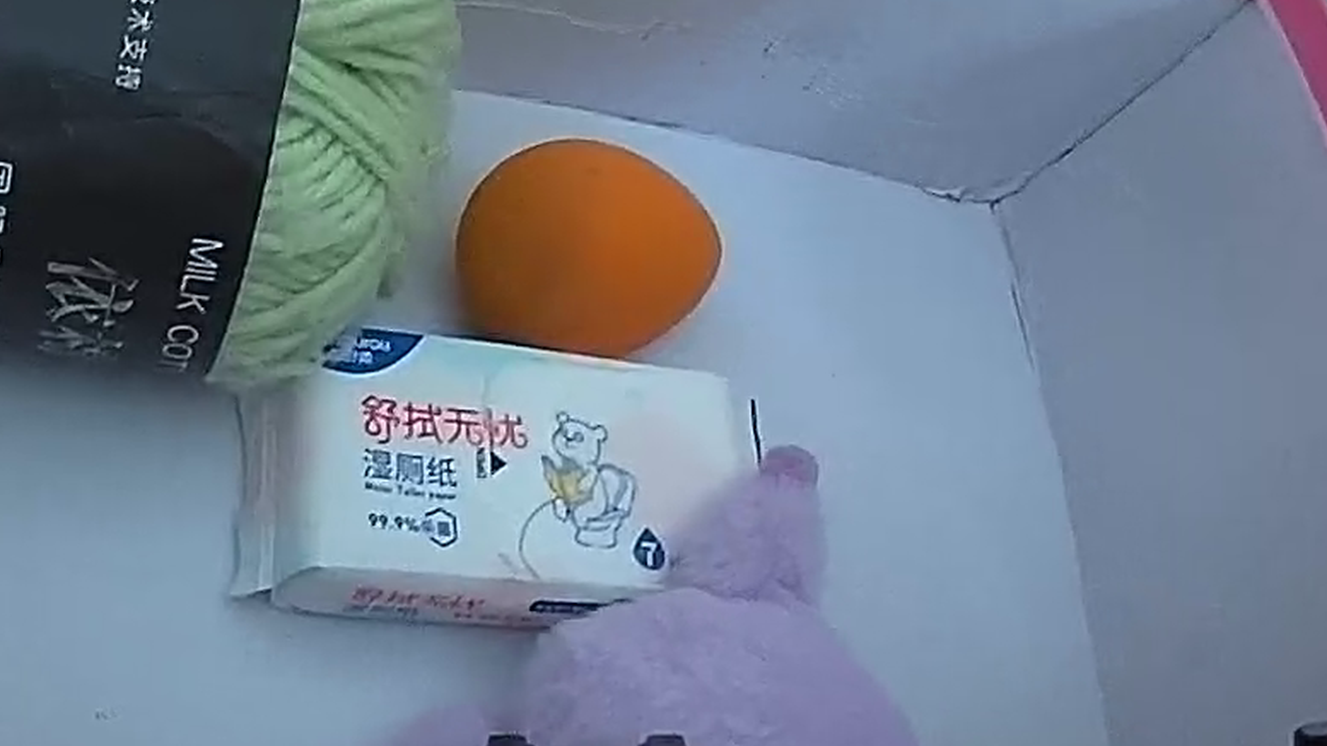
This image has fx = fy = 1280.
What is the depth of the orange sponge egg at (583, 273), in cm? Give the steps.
Real size ≈ 3.8 cm
Edge pixels: (569, 354), (607, 140)
Size in pixels = √((607 - 569)² + (354 - 140)²) = 217 px
Distance = focal length · real size / size in pixels = 1280 · 3.8 / 217 = 22.4 cm
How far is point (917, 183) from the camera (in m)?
0.295
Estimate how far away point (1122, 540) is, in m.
0.262
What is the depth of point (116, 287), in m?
0.162
